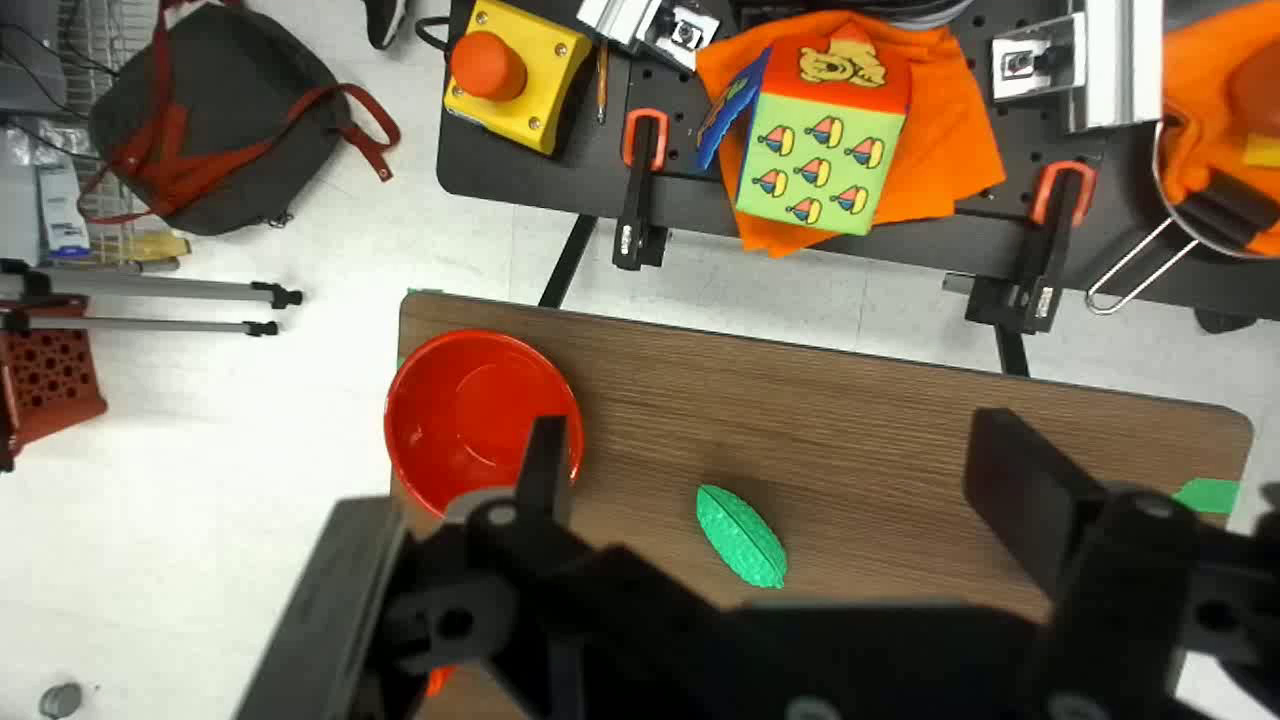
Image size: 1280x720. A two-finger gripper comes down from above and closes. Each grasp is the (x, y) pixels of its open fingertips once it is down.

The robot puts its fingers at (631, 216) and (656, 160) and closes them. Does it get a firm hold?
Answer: No

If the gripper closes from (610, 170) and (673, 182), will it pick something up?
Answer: Yes

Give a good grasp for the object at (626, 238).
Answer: [[622, 190], [666, 189]]

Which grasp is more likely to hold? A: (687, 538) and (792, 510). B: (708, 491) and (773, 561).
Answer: A

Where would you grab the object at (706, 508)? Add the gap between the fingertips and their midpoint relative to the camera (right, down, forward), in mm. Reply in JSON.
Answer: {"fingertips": [[710, 560], [781, 502]], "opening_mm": 76, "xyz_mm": [80, 133, 576]}

